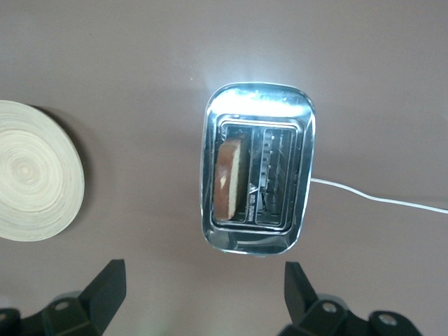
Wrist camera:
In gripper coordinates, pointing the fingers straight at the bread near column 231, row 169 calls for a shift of 1.9 centimeters to the right and 3.9 centimeters up.
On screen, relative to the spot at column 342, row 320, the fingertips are higher.
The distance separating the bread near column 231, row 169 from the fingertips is 17.7 centimeters.
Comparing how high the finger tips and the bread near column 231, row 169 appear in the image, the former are lower.
